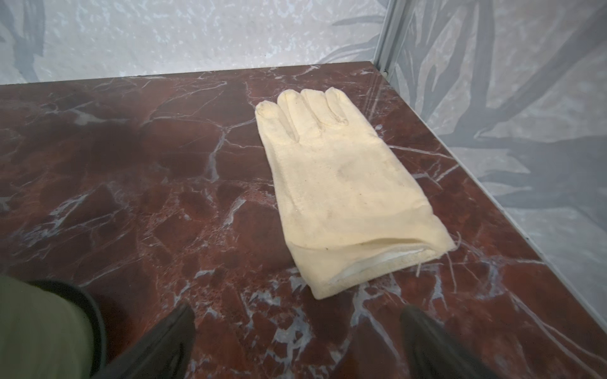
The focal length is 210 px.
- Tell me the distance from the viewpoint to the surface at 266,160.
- Its depth is about 24.0 centimetres.
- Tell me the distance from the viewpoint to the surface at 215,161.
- Its depth is about 23.6 centimetres.
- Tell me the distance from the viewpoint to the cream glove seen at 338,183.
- Its depth is about 21.5 centimetres.
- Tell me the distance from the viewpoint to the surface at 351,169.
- Its depth is about 22.5 centimetres.
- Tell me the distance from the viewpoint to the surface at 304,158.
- Its depth is about 23.4 centimetres.
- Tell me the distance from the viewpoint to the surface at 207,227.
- Its depth is about 18.9 centimetres.
